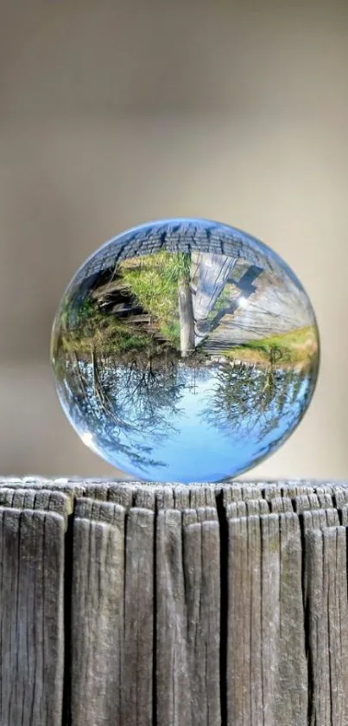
How far does the camera sit from the glass orb located at 186,351? Reply in plain English. -> It's roughly 28.9cm from the lens.
Camera-to-spot at 0,562 range? Reply in plain English. -> Maybe 27.6cm.
what is distance of the spot at 25,615 to the camera
Reply in plain English. -> Approximately 27.3cm.
Please estimate how far the spot at 25,615 lies from the glass orb located at 186,351. Reply in plain English. -> Straight line: 8.8cm.
How much distance separates the camera from the spot at 347,502? Reply in plain English. -> It's roughly 29.2cm from the lens.
